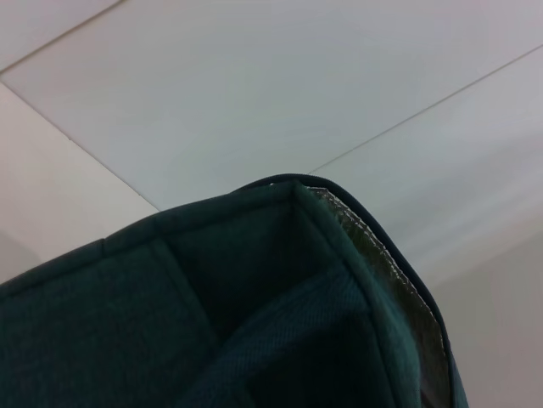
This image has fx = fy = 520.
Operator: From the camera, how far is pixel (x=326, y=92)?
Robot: It's 56.9 cm away.
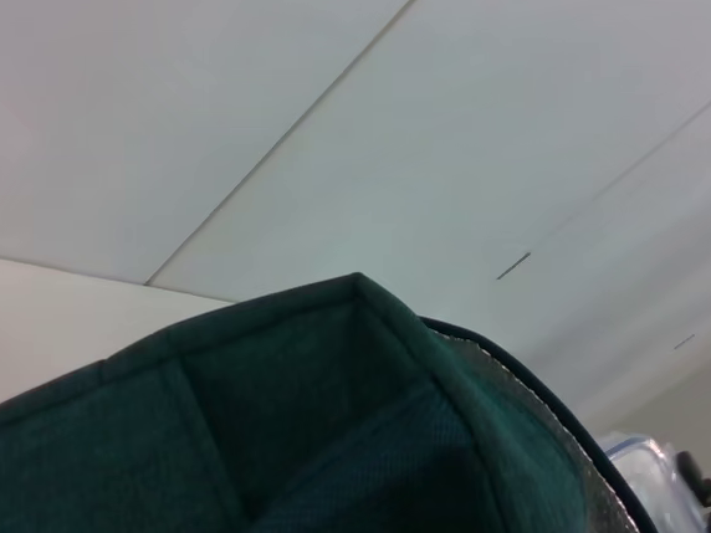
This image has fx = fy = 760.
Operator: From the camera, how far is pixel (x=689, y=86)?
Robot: It's 62.9 cm away.
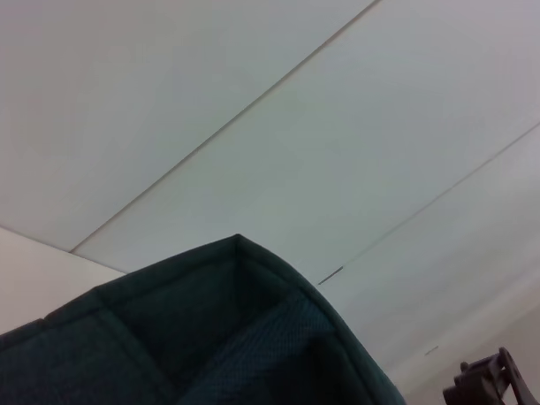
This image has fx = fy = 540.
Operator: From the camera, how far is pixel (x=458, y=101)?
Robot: It's 57.1 cm away.
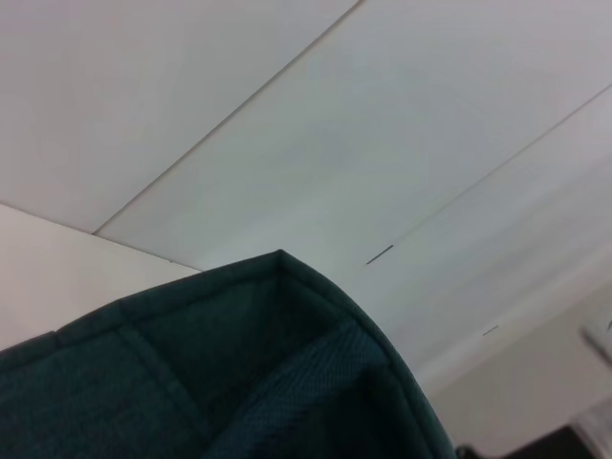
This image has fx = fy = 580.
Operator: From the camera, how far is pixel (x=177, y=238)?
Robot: It's 53.2 cm away.
